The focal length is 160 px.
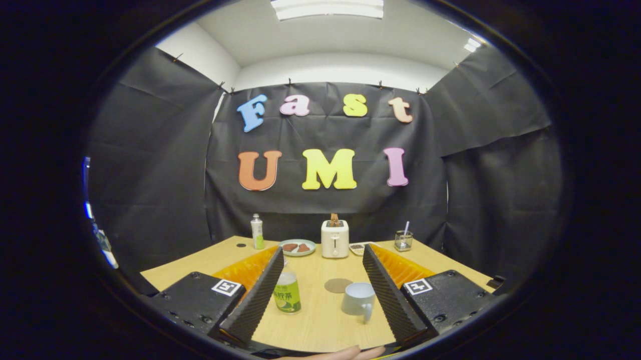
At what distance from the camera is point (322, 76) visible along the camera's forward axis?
1.159 m

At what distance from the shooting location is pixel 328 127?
3.498ft

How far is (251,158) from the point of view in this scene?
1.021 metres

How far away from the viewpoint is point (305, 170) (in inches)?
40.01

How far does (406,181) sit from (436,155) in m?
0.383

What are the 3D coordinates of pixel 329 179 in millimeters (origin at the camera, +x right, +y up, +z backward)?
(26, 28, -1005)

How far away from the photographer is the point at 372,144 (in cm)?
104.8

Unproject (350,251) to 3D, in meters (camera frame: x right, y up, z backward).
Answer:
(0.127, -0.389, -0.726)

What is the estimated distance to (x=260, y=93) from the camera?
3.628 ft

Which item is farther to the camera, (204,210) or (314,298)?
(204,210)

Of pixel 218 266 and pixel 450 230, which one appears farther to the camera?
pixel 450 230

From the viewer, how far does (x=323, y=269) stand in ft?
1.749

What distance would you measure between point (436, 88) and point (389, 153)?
0.914m

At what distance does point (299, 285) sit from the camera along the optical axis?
404mm

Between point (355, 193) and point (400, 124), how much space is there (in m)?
0.723

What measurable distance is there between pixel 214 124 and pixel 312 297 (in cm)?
138.0

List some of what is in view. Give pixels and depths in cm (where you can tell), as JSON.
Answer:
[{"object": "table", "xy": [320, 320]}, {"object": "bottle", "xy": [287, 292], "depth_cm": 24.7}]

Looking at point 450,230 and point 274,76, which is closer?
point 450,230
